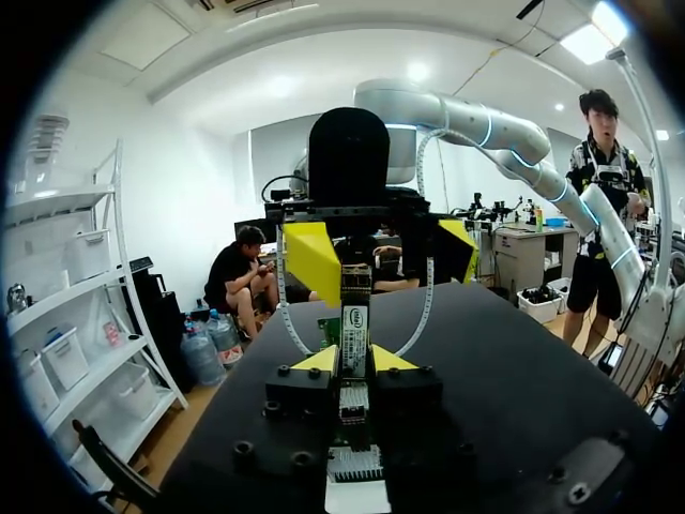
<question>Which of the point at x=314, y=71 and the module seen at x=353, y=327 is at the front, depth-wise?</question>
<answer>the module seen at x=353, y=327</answer>
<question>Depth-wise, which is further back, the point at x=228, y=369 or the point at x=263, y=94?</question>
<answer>the point at x=263, y=94</answer>
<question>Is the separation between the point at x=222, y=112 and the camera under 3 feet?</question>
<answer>no</answer>
